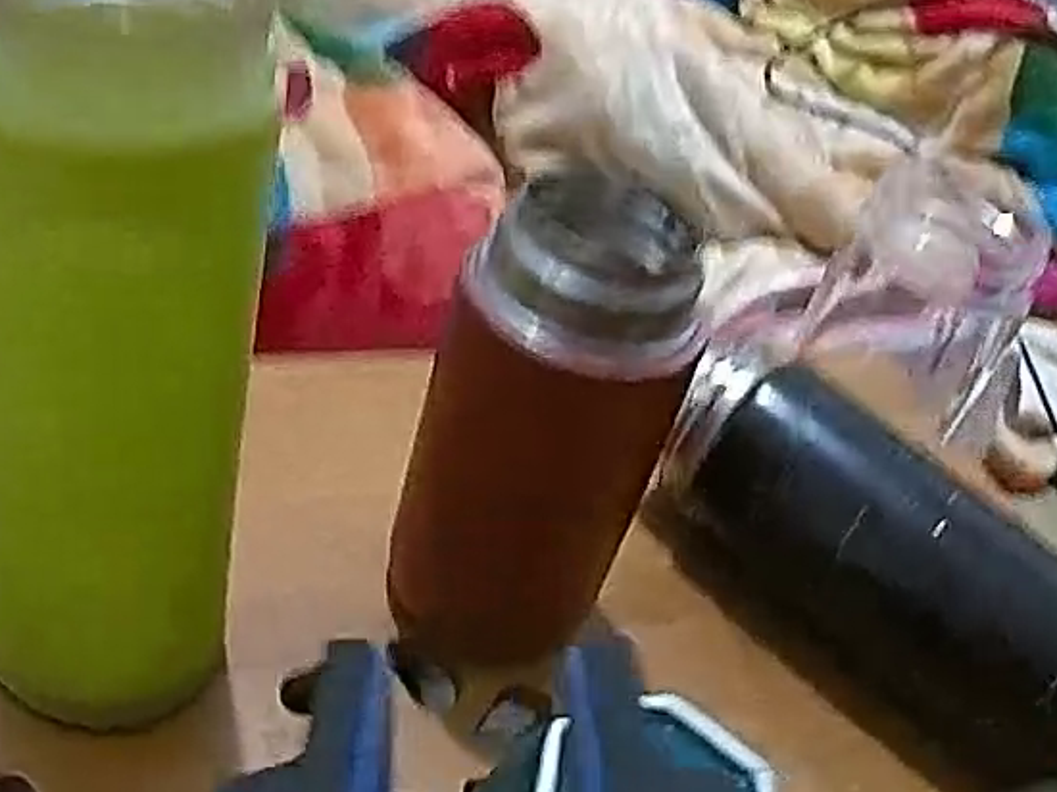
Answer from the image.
Scanning the picture left to right like English text, which would you reach first, the green bottle near <110, 52> or the red-brown bottle near <569, 346>?
the green bottle
Of the two sideways gaps around the green bottle near <110, 52>, is the gap to the left border the larger one?
no
Sorting by position in the frame with the lowest in the image listed first, which of the red-brown bottle near <569, 346> or the green bottle near <110, 52> comes first?
the red-brown bottle
